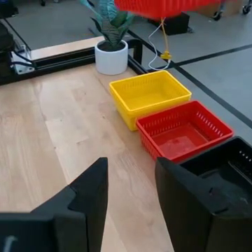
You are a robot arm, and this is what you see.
gripper lateral delta to the black baskets at (234, 172):
Right by 21.7 centimetres
forward reach from the jaw tips to the black baskets at (234, 172):
26.1 centimetres
vertical error from the gripper's centerline to the black baskets at (234, 172), wrist view:
Down by 16.5 centimetres
